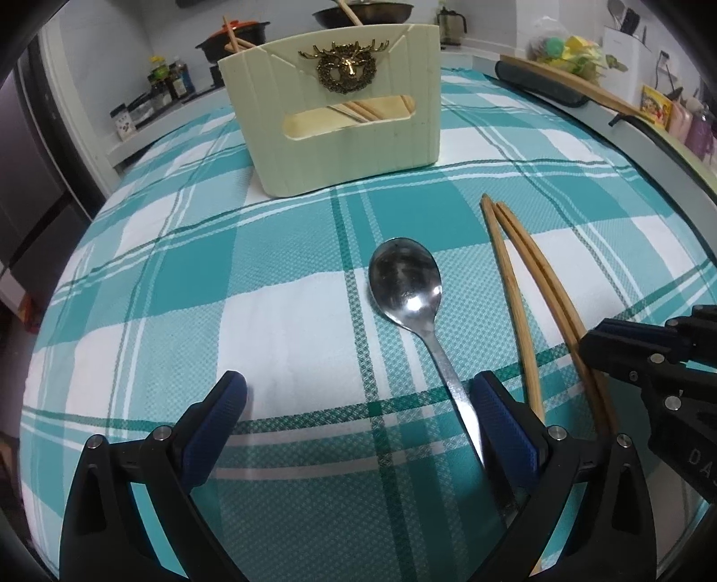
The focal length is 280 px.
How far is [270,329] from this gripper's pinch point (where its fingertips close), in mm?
48

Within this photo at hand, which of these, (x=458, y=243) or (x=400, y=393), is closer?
(x=400, y=393)

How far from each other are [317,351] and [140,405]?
0.117m

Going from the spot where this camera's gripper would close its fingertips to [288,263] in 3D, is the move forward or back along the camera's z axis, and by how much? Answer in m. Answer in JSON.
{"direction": "forward", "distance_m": 0.033}

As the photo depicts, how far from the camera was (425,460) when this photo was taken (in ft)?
0.306

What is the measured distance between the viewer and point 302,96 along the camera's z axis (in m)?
0.143

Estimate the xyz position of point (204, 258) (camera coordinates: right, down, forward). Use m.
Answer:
(-0.111, -0.028, 0.180)

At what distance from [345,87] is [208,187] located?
0.601 feet

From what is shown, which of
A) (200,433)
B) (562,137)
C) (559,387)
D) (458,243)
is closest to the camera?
(200,433)

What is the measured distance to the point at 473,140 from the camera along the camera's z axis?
0.236 m

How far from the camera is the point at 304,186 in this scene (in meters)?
0.201

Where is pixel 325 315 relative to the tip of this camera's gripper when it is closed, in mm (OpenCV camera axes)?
(-15, -25, 8)

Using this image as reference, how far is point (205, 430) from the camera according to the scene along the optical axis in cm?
7.4

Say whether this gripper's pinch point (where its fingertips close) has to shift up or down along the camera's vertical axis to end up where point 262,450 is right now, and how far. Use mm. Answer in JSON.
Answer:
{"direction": "down", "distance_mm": 32}

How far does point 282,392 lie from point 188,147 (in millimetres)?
471

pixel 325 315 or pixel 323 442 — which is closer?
pixel 323 442

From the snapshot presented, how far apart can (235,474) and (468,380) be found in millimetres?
112

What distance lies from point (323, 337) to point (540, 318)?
0.113 m

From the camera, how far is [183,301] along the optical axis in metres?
0.159

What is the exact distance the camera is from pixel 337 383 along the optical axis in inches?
4.62

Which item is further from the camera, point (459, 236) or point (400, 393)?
point (459, 236)

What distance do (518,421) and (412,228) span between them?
0.128 meters

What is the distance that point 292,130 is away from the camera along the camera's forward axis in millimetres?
169

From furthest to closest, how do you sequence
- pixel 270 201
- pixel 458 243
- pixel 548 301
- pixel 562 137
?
pixel 562 137
pixel 270 201
pixel 458 243
pixel 548 301

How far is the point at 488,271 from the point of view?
0.143 m

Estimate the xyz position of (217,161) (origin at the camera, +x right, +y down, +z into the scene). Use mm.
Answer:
(-174, -169, 286)

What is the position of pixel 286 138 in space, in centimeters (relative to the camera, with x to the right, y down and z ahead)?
(-4.9, -11.0, 16.6)
